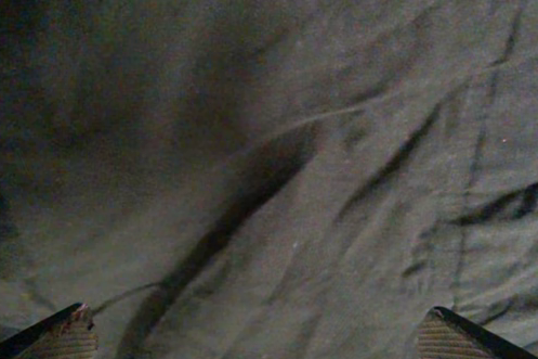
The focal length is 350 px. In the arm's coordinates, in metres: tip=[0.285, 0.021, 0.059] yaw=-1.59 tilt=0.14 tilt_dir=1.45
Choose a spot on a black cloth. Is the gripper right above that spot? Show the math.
Black cloth: pixel (315, 162)
Where the gripper would land: (279, 210)
Error right in the picture ≈ 0.015 m
Error up in the picture ≈ 0.023 m
Picture right, in the arm's axes = (cos(yaw), sin(yaw)) = (cos(-1.59), sin(-1.59)) = (-0.019, -1.000)
Picture up, in the arm's axes = (-sin(yaw), cos(yaw)) = (1.000, -0.019)
Move = error right * picture right + error up * picture up = 0.015 * (-0.019, -1.000) + 0.023 * (1.000, -0.019) = (0.023, -0.015) m
Target = tip + move = (0.285, 0.021) + (0.023, -0.015) = (0.308, 0.006) m
Distance to move = sqrt(0.023^2 + (-0.015)^2) = 0.027 m
Lined up (within 0.02 m)? 0.027 >= 0.02, so no
